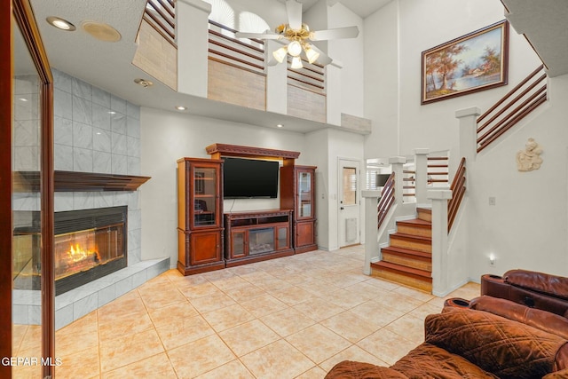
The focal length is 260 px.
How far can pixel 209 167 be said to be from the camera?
177 inches

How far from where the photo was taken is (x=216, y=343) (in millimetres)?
2379

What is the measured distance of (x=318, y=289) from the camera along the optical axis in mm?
3588

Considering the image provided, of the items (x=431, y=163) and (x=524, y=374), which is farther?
(x=431, y=163)

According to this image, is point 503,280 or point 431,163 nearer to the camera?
point 503,280

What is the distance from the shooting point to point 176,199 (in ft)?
15.3

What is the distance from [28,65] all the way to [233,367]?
2.32 metres

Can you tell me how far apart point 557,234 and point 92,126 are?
6.27 meters

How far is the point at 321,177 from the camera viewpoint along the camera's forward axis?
5918mm

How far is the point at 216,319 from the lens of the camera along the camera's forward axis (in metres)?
2.81

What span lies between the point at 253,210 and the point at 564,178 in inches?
187

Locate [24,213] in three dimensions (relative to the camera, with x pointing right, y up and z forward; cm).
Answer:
(-115, -11, 113)

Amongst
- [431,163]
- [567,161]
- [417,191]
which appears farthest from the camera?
[431,163]

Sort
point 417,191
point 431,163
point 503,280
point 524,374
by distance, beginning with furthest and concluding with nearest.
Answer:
point 431,163 > point 417,191 > point 503,280 > point 524,374

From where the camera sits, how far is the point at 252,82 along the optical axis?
14.7 feet

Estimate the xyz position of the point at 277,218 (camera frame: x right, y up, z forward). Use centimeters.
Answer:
(-14, -63, 552)

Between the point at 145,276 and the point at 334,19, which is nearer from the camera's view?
the point at 145,276

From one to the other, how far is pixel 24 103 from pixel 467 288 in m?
4.88

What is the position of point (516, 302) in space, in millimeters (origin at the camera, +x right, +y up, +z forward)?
(1921, -929, 2109)

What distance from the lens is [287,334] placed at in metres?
2.51

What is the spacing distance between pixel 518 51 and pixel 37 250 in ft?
22.2

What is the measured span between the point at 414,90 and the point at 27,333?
6.76m

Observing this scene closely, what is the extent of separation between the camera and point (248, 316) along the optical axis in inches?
113
